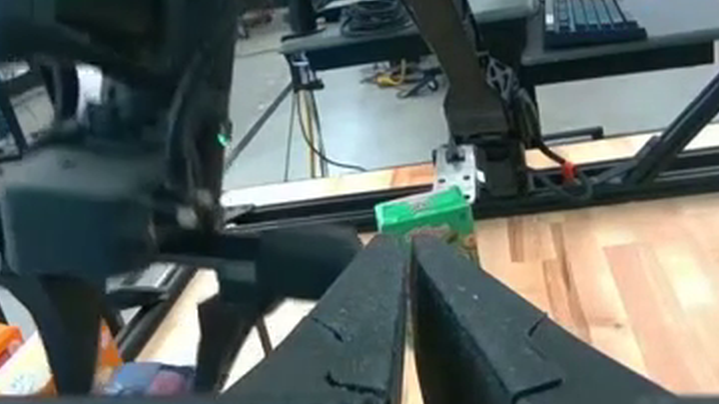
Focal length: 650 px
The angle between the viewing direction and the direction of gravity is 62 deg.
